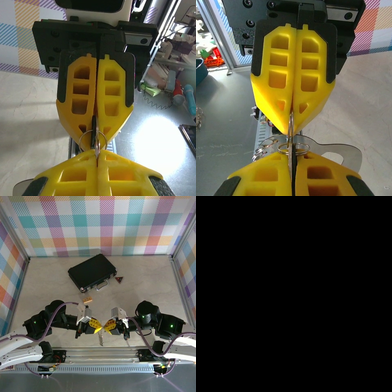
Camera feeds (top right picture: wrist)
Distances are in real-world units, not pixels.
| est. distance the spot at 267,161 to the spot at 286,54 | 2.3 inches |
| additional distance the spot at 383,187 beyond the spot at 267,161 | 10.3 inches |
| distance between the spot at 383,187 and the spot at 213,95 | 24.3 inches |
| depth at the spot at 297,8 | 4.4 inches |
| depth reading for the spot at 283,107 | 3.6 inches |
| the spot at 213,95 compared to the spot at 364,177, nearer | the spot at 364,177 |
